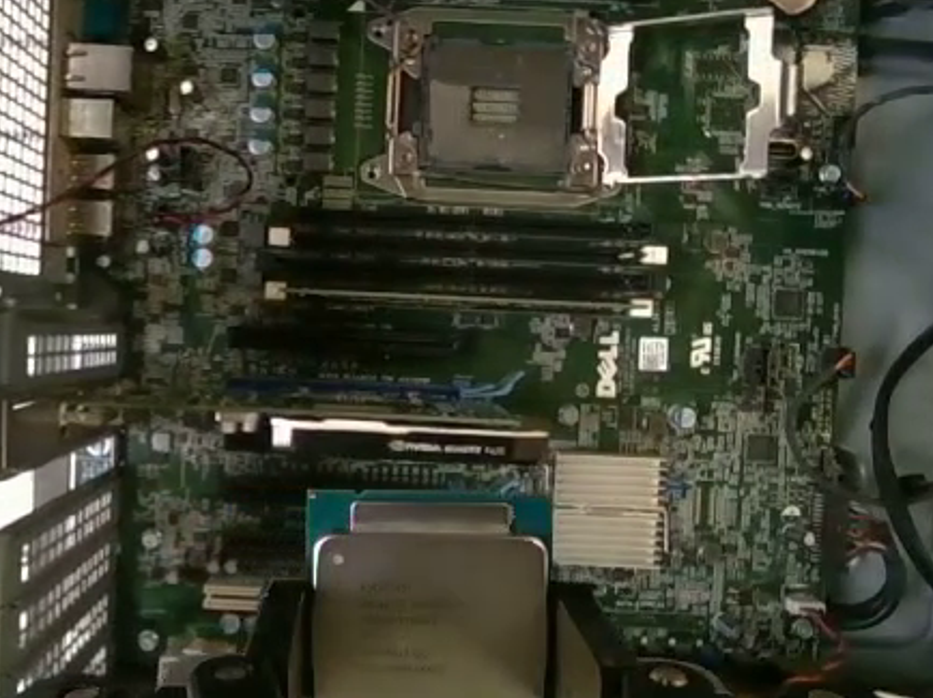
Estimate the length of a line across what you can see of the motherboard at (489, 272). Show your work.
Physical size ≈ 29.4 cm
Edge pixels: (106, 272), (841, 272)
Size in the image = 841 - 106 = 735 px
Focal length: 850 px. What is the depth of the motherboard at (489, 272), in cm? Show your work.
Depth = focal length · physical size / size in the image = 850 · 29.4 / 735 = 34.0 cm
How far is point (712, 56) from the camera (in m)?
0.34
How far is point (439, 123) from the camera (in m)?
0.34
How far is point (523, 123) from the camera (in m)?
0.33
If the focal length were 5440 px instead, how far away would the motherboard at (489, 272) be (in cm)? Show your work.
Depth = focal length · physical size / size in the image = 5440 · 29.4 / 735 = 217.6 cm
